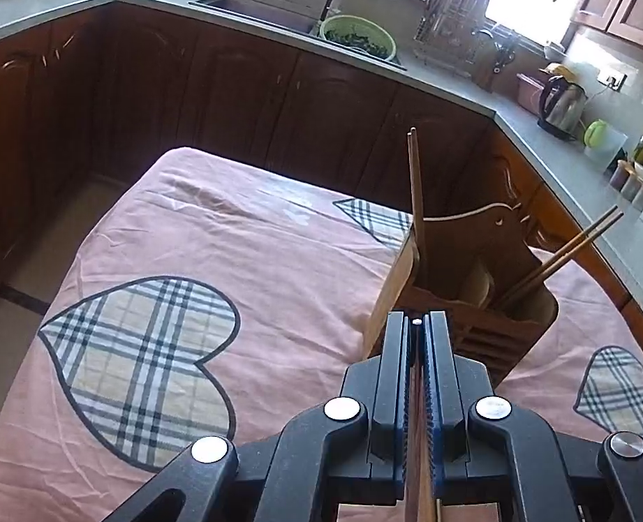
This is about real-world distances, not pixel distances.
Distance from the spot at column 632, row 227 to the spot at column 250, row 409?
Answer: Around 1.04 metres
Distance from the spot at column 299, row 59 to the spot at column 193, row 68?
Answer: Around 0.38 metres
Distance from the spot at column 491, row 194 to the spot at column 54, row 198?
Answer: Around 1.58 metres
